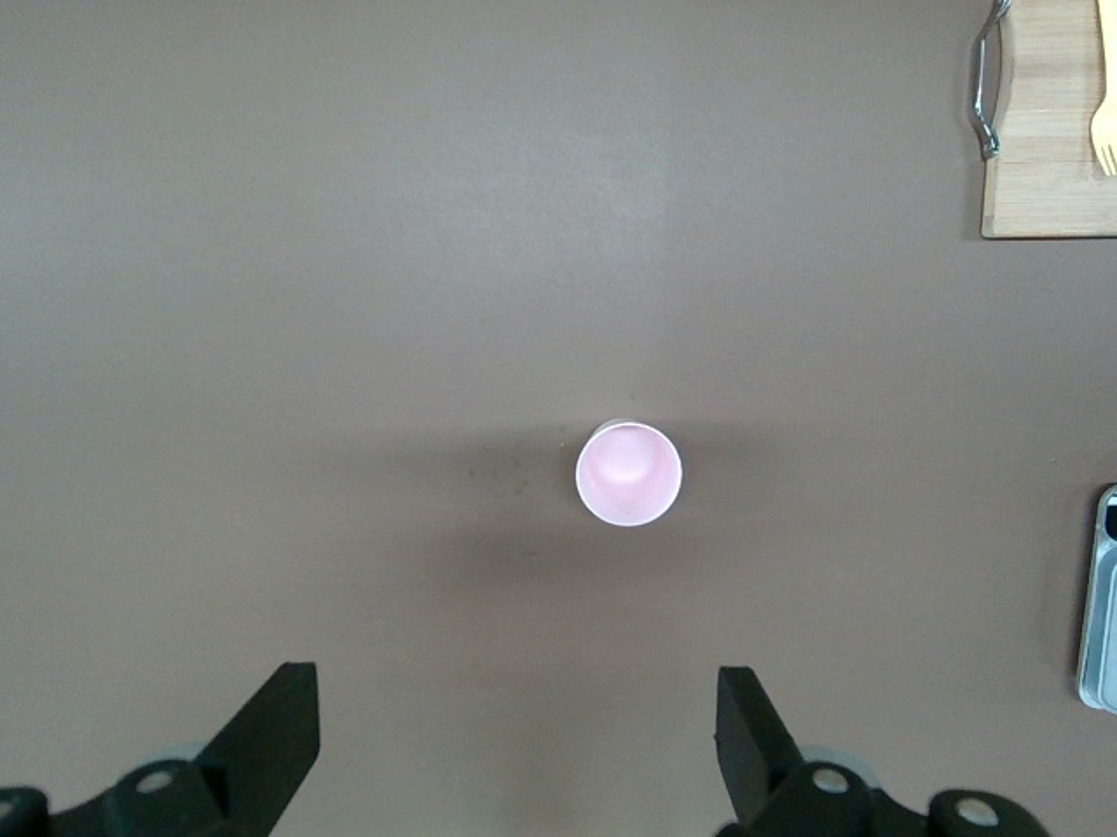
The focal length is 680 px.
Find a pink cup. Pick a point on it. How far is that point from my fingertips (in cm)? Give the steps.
Where the fingertips would meet: pixel (521, 681), depth ≈ 16.4 cm
Pink cup: pixel (630, 466), depth ≈ 56.1 cm
Forward = object depth - fingertip depth = 56.1 - 16.4 = 39.7 cm
Right of the fingertips ≈ 6.6 cm
Down from the fingertips ≈ -2.9 cm
Total distance = √(forward² + right² + down²) = √(39.7² + 6.6² + (-2.9)²) = 40.3 cm
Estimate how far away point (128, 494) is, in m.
0.578
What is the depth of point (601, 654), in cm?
60.7
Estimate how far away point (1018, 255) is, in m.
0.531
